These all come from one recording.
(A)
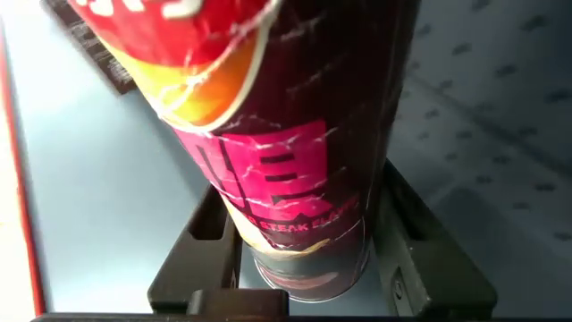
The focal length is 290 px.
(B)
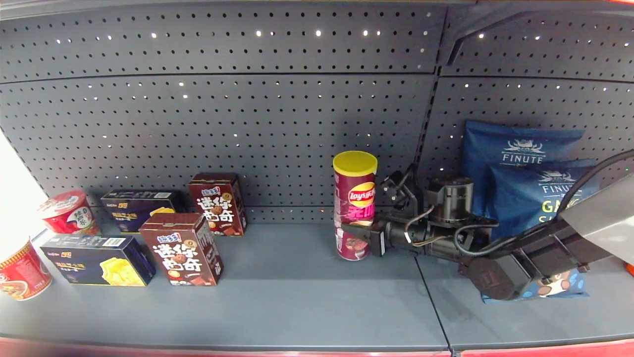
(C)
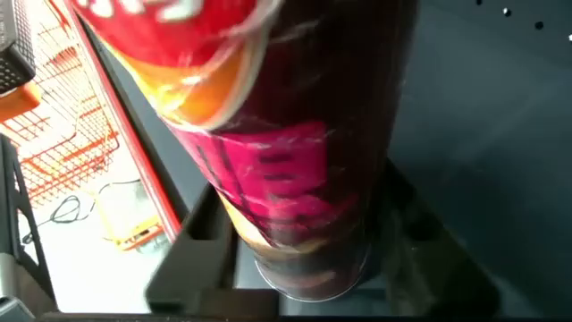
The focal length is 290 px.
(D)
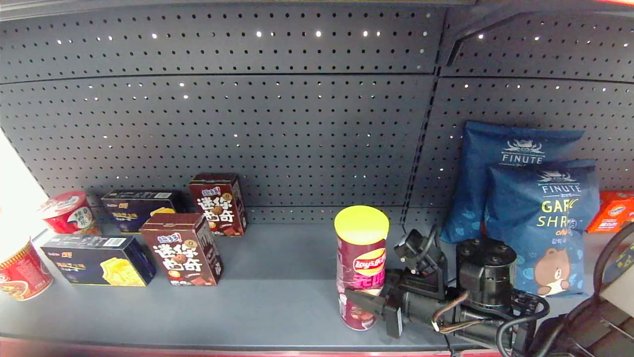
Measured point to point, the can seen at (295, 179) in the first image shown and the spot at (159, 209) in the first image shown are 8.7 inches apart.
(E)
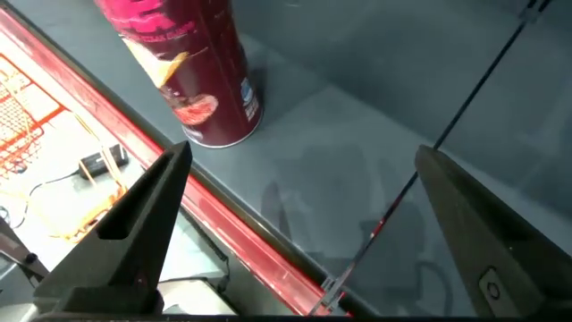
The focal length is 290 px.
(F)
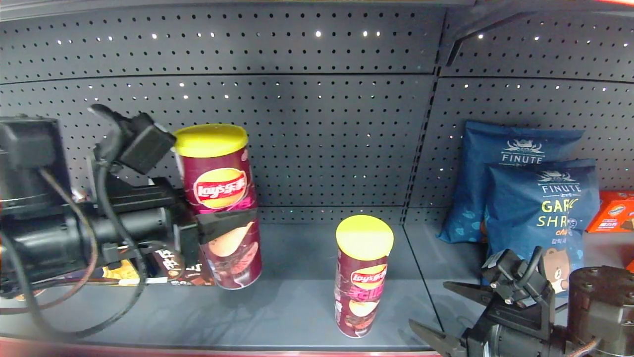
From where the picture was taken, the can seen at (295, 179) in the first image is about 2.7 inches away.
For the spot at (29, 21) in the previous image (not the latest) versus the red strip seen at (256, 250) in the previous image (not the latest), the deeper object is the spot at (29, 21) in the previous image (not the latest).
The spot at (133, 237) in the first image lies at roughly 9.6 inches from the camera.
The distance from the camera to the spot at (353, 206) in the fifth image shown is 8.5 inches.
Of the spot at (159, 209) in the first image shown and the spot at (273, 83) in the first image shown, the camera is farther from the spot at (159, 209) in the first image shown.
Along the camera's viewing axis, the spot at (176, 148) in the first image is 11.1 inches out.
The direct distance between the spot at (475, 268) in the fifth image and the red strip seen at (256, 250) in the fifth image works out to 6.1 inches.
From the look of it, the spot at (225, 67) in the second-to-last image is 6.5 inches from the camera.
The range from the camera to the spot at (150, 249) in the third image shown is 40.2 inches.
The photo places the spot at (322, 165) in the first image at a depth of 2.6 inches.
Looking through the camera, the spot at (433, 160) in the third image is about 8.3 inches away.
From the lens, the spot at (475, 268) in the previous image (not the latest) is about 3.2 inches away.
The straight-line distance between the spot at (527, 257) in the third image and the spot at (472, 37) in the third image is 7.3 inches.
